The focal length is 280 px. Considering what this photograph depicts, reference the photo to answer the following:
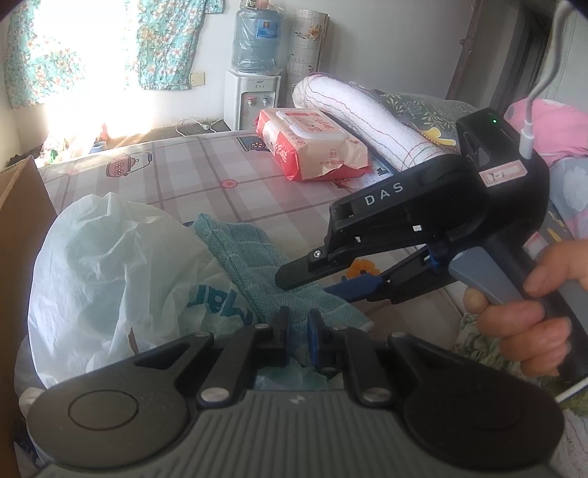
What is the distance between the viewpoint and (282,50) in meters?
1.284

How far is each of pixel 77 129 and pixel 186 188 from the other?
160.9 cm

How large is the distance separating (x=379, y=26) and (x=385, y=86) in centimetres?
50.4

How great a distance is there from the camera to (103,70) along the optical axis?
986 mm

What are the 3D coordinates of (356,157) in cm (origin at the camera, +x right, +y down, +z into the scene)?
(7.8, -12.4, 34.0)

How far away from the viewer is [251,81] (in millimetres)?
1264

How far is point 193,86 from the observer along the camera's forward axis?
1.352 metres

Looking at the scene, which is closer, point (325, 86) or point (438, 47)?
point (325, 86)

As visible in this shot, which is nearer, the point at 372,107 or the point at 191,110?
the point at 372,107

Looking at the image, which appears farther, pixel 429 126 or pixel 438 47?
pixel 438 47

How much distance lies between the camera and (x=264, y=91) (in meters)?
1.352

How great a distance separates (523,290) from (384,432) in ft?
0.439

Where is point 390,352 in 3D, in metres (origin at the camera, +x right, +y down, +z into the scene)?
(0.032, 0.033, 0.085)

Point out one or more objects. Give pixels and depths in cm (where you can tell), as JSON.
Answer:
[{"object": "pink-and-red wipes packet", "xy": [312, 143], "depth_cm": 31.6}, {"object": "crumpled white plastic bag", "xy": [110, 265]}, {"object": "brown cardboard box", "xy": [18, 220]}]

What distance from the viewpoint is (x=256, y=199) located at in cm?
31.4

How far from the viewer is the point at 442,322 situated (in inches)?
9.31

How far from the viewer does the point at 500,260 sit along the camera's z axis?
12.9 centimetres

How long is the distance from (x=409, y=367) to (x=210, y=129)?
5.590ft
